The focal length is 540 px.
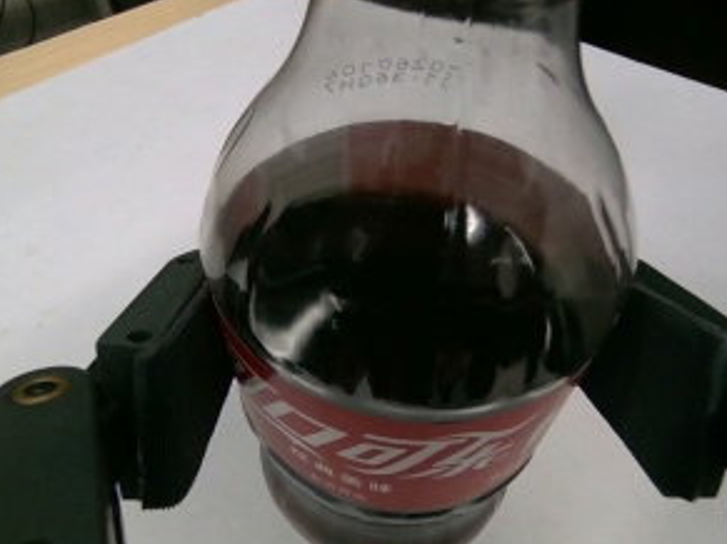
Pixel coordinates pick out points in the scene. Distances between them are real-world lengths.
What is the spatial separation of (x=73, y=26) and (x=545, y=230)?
175.7cm

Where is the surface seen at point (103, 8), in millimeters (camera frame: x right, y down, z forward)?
(-702, -712, 1461)

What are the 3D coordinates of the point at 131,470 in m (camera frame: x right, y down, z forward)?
(-0.033, 0.029, 0.077)

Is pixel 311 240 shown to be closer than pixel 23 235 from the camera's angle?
Yes

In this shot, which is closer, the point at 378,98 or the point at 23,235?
the point at 378,98

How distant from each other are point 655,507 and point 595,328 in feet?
0.533

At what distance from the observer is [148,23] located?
450 mm

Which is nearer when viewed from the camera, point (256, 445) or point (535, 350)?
point (535, 350)

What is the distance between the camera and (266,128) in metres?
0.077

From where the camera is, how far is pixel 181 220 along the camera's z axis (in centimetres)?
28.8

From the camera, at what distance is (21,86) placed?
1.287ft

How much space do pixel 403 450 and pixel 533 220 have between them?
0.037 m

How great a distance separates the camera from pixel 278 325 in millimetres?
75

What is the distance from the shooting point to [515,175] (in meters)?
0.071

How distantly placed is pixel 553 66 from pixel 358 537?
3.43 inches

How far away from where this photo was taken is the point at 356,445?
0.078 meters

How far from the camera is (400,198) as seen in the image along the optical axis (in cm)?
7.0

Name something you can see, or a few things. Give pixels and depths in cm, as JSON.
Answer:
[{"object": "cola bottle", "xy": [420, 340], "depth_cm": 7.1}]
